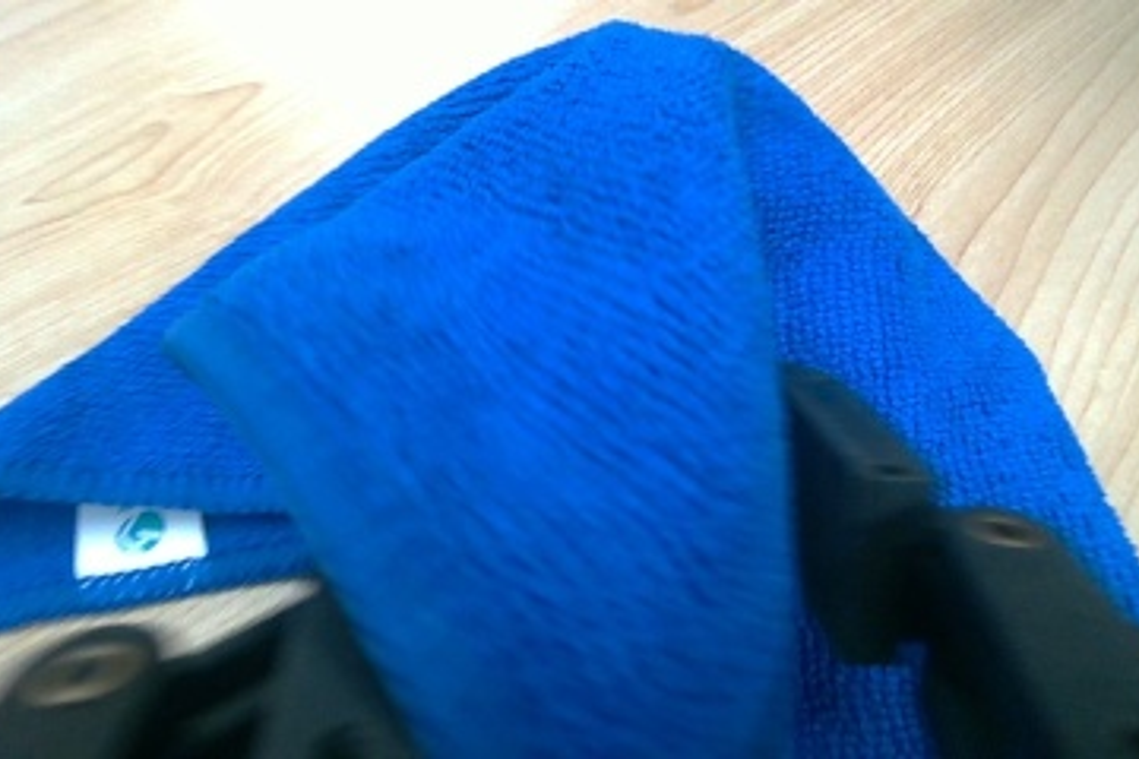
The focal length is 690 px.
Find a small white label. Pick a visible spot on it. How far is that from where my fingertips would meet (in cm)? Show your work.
Where the fingertips would meet: pixel (638, 425), depth ≈ 11.4 cm
Small white label: pixel (134, 539), depth ≈ 9.7 cm
Forward = object depth − fingertip depth = 9.7 − 11.4 = -1.7 cm
Right of the fingertips ≈ -7.3 cm
Down from the fingertips ≈ 1.5 cm
Straight-line distance = √(forward² + right² + down²) = √((-1.7)² + (-7.3)² + 1.5²) = 7.6 cm
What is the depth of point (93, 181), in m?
0.16
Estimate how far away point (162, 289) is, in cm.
14.7
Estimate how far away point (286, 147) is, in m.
0.17
